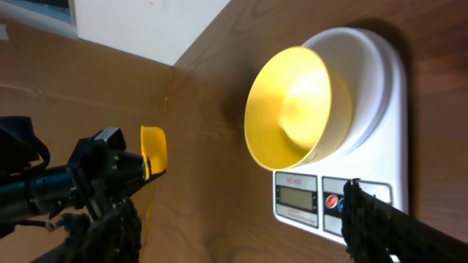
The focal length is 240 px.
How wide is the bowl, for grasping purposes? Approx. 11.5 centimeters.
